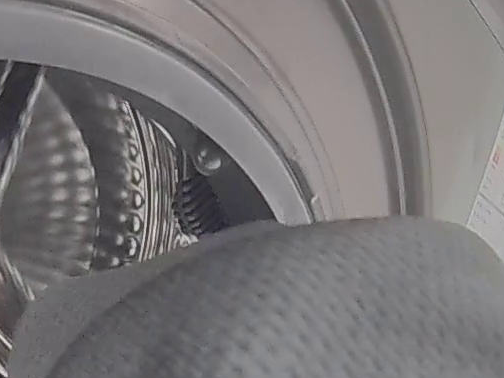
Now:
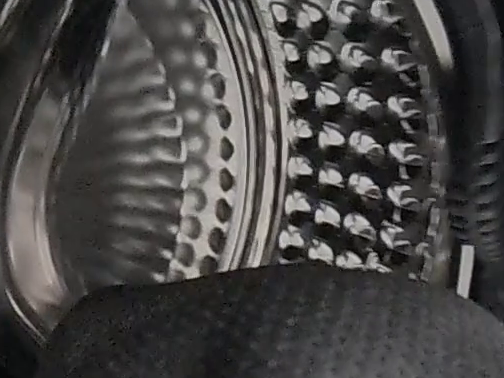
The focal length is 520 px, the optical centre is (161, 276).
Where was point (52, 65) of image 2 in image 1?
out of view
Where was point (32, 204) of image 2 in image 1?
out of view
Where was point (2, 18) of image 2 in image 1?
out of view
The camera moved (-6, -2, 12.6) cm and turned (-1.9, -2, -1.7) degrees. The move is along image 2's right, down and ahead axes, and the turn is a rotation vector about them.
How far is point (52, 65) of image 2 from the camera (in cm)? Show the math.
Match in image 1: out of view, so can't triangulate
Depth ≈ 27.0 cm
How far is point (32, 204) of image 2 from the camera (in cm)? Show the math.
Match in image 1: out of view, so can't triangulate
Depth ≈ 29.2 cm
